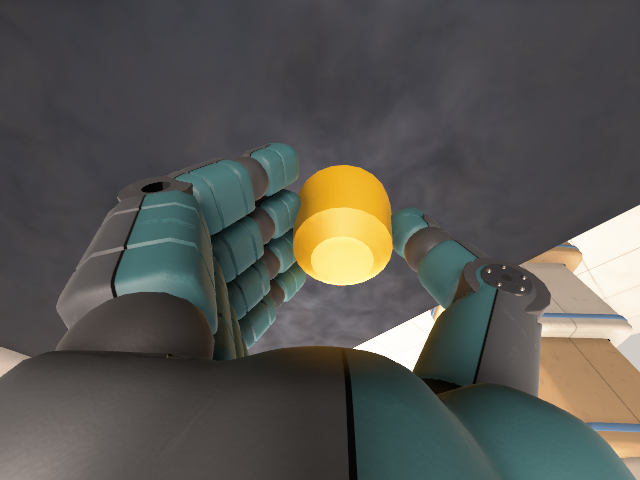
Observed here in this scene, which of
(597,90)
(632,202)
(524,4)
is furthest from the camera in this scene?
(632,202)

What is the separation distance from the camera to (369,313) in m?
0.465

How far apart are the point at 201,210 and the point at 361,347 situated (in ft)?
6.276

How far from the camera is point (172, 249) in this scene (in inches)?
2.38

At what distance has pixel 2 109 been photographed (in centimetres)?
28.2

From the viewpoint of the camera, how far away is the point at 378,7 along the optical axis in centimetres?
22.1

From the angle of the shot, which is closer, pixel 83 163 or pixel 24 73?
pixel 24 73

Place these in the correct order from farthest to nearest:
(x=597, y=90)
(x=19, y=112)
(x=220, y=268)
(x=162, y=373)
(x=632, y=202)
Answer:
1. (x=632, y=202)
2. (x=19, y=112)
3. (x=597, y=90)
4. (x=220, y=268)
5. (x=162, y=373)

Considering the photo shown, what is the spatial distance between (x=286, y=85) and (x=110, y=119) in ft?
0.665

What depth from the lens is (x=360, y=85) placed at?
0.256 metres

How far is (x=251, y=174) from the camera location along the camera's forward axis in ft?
0.394

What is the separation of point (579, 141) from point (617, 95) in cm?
4.6

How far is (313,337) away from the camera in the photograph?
0.517m

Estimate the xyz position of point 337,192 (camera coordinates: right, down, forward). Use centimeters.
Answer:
(1.0, -2.8, 14.7)

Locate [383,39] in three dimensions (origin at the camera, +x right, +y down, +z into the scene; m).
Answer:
(0.058, -0.185, 0.234)

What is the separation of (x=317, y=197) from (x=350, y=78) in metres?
0.173

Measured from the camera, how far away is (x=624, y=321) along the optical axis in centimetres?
54.4

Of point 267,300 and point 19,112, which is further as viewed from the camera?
point 19,112

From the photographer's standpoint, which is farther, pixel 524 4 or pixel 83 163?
pixel 83 163

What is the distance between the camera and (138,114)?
28.0cm

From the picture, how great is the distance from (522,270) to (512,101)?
0.787 feet

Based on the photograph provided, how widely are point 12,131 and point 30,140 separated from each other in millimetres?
18

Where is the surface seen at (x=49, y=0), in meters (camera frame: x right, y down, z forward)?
(-0.241, -0.213, 0.227)
